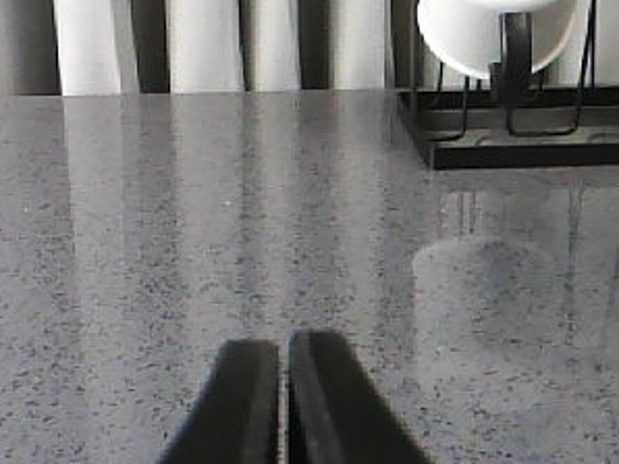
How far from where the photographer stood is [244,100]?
755 mm

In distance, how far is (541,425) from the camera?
1.192 feet

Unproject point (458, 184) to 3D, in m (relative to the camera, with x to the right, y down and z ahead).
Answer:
(0.086, -0.028, 0.589)

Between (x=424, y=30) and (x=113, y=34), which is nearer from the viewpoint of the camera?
(x=424, y=30)

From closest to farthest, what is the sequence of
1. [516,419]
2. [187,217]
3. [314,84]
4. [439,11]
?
[516,419], [187,217], [439,11], [314,84]

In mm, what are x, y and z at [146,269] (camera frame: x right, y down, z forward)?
(-77, 18, 485)

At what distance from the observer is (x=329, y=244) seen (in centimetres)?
51.0

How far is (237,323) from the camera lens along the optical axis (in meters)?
0.434

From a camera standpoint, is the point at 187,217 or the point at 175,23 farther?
the point at 175,23

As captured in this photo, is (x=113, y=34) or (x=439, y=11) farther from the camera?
(x=113, y=34)

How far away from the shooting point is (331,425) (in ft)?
0.300

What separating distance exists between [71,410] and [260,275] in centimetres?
13.0

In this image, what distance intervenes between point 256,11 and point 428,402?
17.97 inches

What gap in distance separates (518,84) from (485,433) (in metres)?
0.258

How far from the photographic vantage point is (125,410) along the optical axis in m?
0.372

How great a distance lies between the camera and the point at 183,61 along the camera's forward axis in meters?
0.777

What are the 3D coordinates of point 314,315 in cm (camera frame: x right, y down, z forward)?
(0.2, 3.5, 44.1)

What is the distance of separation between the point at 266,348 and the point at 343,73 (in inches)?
27.52

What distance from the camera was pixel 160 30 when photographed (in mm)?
789

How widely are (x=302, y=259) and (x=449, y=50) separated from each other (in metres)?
0.184

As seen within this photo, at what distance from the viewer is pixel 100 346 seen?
1.362 ft

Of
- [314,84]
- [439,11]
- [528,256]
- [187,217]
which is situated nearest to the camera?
[528,256]

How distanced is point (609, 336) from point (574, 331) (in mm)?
14
